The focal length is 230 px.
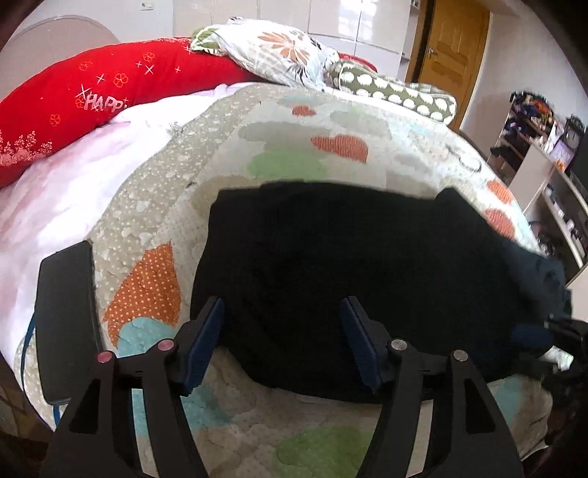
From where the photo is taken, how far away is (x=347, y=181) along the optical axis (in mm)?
254

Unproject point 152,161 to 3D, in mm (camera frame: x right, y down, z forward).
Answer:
(-178, -107, 261)

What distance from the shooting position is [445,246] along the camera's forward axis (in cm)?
17.1

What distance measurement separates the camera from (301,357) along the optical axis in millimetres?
113

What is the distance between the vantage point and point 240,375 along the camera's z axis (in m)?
0.12

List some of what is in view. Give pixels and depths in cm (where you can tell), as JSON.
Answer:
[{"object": "black pants", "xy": [349, 265], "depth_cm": 14.6}, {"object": "wooden door", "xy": [452, 48]}, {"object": "patterned quilt", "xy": [342, 147], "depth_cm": 31.0}]

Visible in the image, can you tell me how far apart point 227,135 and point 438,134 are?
20.06 inches

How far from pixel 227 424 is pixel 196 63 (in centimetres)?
70.0

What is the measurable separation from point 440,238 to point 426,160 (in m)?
0.23

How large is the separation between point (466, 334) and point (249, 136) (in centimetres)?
35.7

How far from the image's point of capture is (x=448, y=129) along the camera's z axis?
1.594ft

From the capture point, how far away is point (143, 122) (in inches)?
15.30

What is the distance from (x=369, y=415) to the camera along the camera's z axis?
104 mm

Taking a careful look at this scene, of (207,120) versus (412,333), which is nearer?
(412,333)

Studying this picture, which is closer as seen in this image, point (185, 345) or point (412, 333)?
point (185, 345)

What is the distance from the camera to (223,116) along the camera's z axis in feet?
1.16

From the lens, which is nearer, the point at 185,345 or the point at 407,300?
the point at 185,345

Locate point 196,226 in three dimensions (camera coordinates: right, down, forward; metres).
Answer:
(-0.078, -0.013, 0.196)
